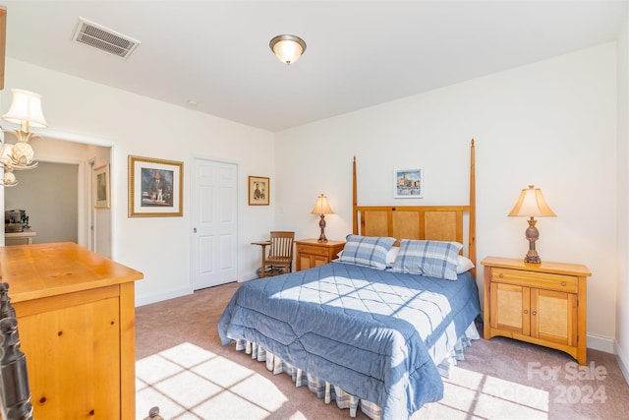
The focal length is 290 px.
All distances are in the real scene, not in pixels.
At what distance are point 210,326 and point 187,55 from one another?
8.99ft

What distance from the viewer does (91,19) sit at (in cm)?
227

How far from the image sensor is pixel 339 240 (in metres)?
4.56

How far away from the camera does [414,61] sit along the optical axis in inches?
114

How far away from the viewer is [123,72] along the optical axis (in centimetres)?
314

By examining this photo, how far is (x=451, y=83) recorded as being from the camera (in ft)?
11.2

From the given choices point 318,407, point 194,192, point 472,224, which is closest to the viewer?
point 318,407

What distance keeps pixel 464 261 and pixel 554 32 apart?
2.16 metres

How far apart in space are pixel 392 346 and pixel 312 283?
1.11 meters

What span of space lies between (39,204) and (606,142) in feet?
29.9

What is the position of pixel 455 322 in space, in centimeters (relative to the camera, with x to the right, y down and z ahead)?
(113, 90, 236)

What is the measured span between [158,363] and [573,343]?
3400 millimetres

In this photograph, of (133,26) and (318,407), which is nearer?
(318,407)

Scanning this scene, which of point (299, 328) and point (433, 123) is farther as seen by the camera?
point (433, 123)

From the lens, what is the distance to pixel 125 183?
371 cm

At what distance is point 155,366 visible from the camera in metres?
2.37

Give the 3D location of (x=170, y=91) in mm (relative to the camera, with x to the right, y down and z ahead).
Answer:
(-1794, -1470, 3652)

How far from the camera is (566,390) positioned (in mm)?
2047

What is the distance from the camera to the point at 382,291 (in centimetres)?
242

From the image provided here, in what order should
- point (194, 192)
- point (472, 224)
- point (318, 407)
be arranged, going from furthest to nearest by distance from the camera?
point (194, 192) > point (472, 224) > point (318, 407)

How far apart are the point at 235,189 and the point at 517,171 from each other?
13.0 feet

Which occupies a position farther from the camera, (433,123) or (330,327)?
(433,123)

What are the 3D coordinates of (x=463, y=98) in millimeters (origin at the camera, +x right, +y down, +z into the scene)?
(1722, -1285, 3391)
